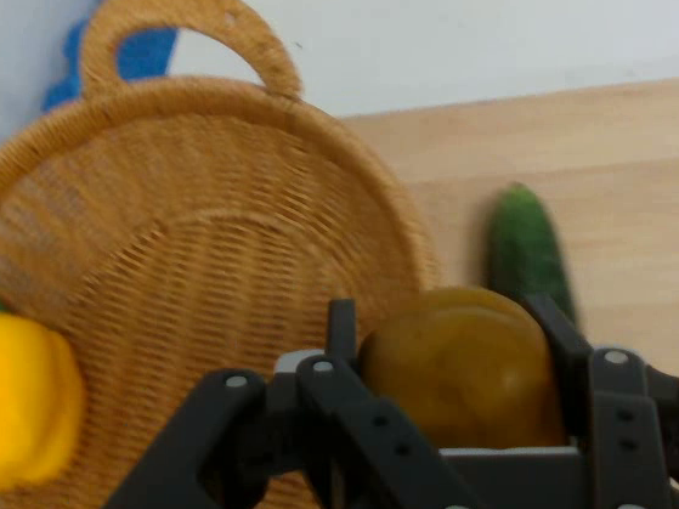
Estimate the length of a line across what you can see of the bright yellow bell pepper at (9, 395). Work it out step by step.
Actual span ≈ 7.9 cm
Endpoints: (9, 315), (9, 491)
Span in pixels = 491 − 315 = 176 px
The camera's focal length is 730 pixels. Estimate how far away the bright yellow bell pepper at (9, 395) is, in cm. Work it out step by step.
Depth = focal length × actual span ÷ span in pixels = 730 × 7.9 ÷ 176 = 32.8 cm
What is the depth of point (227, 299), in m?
0.373
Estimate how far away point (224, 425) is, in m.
0.126
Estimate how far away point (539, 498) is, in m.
0.106
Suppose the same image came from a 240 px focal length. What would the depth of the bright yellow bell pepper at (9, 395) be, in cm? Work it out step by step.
Depth = focal length × actual span ÷ span in pixels = 240 × 7.9 ÷ 176 = 10.8 cm
